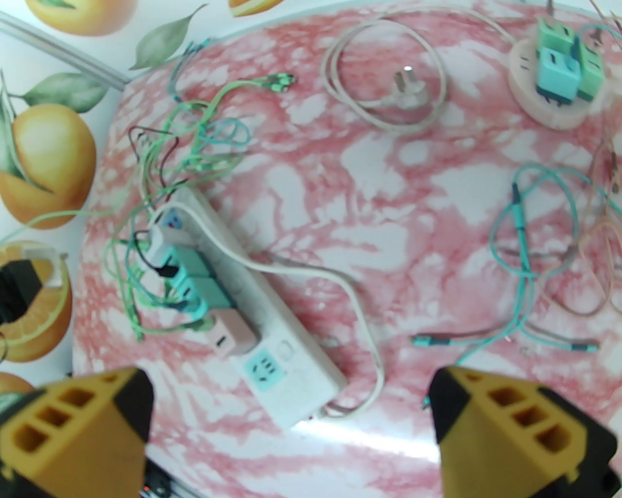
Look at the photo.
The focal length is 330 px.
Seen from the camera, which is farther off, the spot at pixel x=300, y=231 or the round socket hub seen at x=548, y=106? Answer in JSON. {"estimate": "spot at pixel x=300, y=231"}
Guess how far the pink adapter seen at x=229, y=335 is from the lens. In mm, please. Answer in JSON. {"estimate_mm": 257}
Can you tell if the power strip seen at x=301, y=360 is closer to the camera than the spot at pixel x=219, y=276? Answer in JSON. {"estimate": true}
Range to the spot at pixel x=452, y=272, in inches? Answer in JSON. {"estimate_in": 9.9}
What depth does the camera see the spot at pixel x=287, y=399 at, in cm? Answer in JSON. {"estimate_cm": 26.9}
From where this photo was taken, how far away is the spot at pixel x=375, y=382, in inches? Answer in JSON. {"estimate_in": 10.4}
